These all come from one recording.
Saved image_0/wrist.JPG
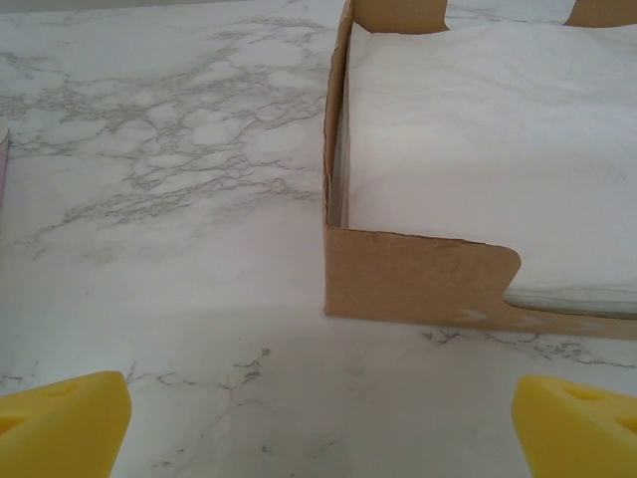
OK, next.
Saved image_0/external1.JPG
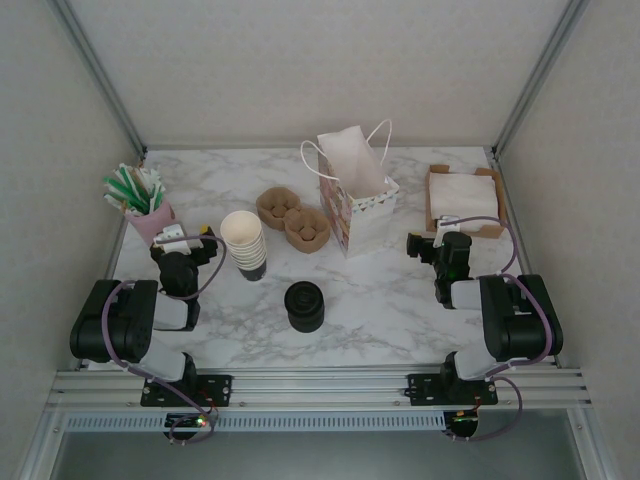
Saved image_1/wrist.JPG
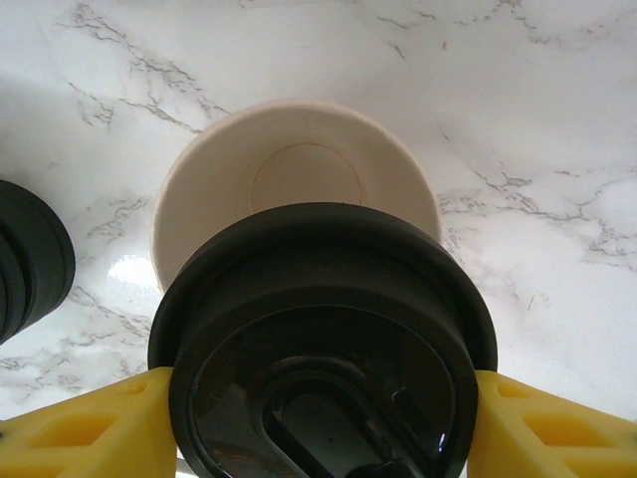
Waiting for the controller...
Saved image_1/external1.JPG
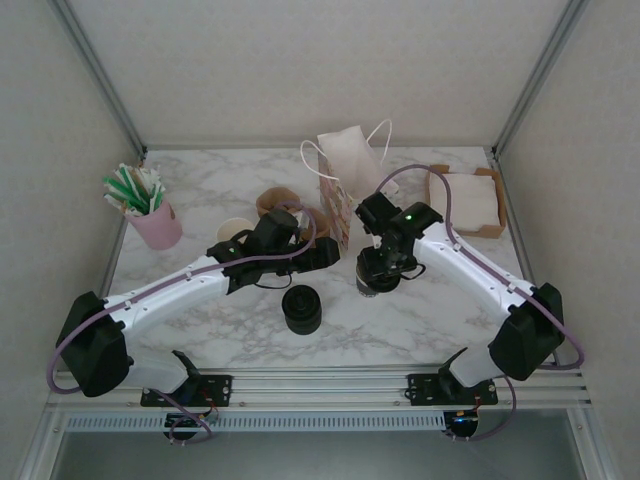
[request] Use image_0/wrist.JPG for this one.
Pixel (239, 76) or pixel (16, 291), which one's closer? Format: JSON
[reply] {"estimate": "pixel (16, 291)"}
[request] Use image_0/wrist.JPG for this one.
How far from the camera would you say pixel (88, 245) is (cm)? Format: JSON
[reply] {"estimate_cm": 19.5}
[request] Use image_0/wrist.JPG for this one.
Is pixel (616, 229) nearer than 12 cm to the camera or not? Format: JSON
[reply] {"estimate": false}
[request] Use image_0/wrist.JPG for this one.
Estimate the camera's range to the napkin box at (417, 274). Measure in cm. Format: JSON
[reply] {"estimate_cm": 13.2}
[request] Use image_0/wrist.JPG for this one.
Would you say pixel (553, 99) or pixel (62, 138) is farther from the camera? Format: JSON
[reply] {"estimate": "pixel (62, 138)"}
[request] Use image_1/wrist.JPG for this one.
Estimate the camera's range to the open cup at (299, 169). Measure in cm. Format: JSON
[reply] {"estimate_cm": 21.8}
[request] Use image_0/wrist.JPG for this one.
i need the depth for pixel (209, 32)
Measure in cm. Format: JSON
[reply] {"estimate_cm": 32.9}
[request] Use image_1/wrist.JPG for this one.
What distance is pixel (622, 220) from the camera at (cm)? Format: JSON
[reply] {"estimate_cm": 22.6}
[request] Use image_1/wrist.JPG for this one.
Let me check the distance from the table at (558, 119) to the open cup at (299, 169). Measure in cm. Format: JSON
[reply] {"estimate_cm": 14.4}
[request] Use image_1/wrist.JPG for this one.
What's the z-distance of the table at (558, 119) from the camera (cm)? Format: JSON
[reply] {"estimate_cm": 21.2}
